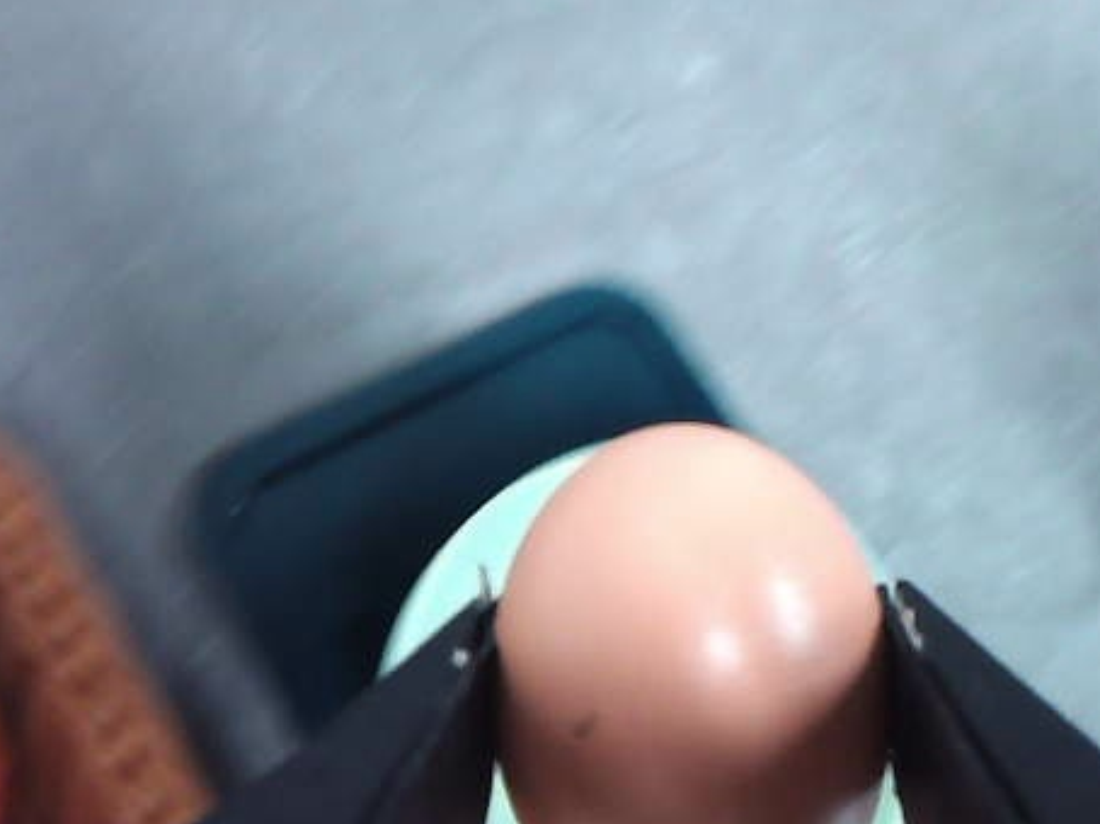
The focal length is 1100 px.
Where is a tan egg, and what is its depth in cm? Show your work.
Pixel: (696, 701)
Edges: (503, 687), (884, 679)
Size in pixels = √((884 - 503)² + (687 - 679)²) = 381 px
True size ≈ 3.8 cm
Distance = focal length · true size / size in pixels = 1100 · 3.8 / 381 = 11.0 cm
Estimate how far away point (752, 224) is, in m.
0.429
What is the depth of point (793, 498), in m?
0.114
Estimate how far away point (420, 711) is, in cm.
9.7
